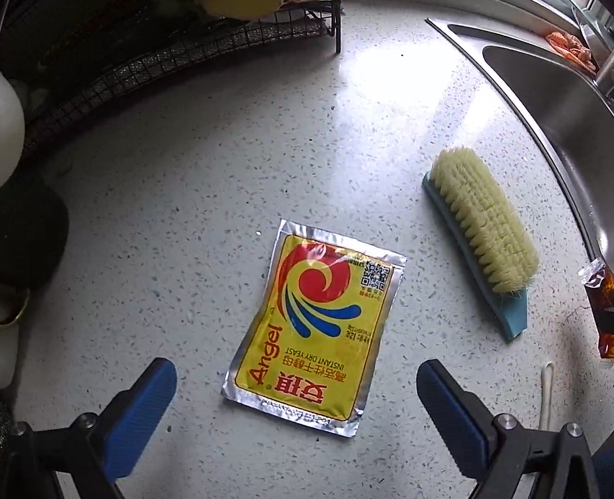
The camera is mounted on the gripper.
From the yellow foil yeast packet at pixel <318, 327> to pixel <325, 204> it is 6.9 centimetres.
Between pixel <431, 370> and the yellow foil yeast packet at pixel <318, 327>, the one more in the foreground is pixel <431, 370>.
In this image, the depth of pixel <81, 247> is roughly 15.7 centimetres.
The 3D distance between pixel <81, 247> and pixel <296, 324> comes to 16.3 centimetres.
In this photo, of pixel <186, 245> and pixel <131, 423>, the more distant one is pixel <186, 245>.
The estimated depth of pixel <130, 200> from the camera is 16.6 centimetres.
